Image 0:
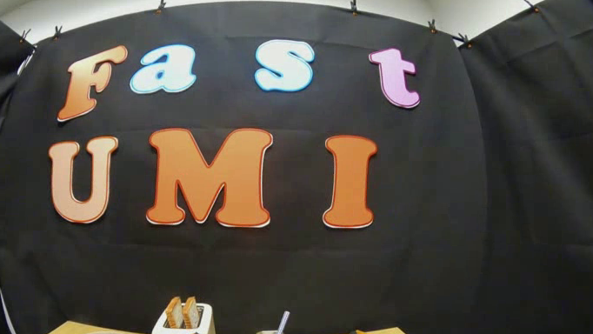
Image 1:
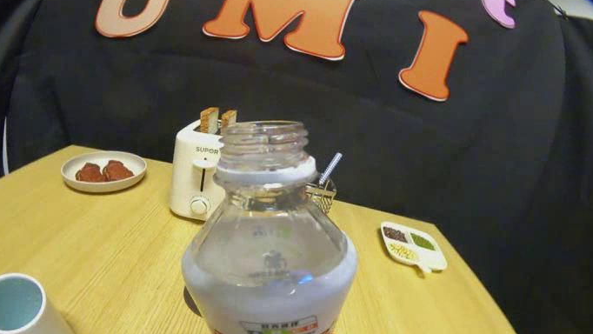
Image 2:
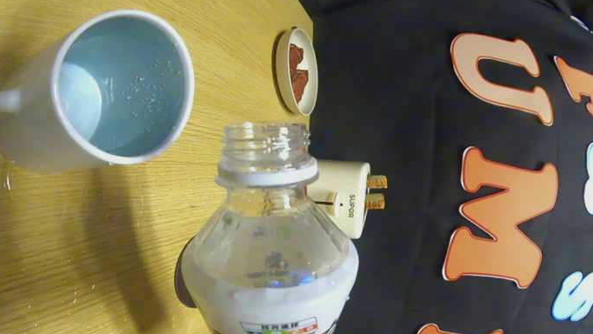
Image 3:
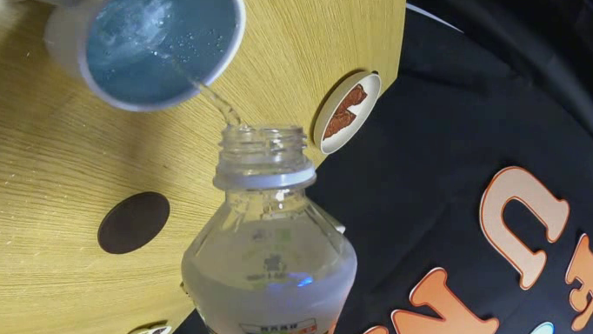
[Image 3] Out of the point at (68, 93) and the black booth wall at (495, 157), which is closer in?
the point at (68, 93)

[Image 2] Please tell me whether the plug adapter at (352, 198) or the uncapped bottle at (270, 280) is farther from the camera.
the plug adapter

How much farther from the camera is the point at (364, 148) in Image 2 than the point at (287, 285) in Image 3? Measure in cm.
60.5 centimeters

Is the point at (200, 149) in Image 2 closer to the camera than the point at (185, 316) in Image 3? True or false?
true

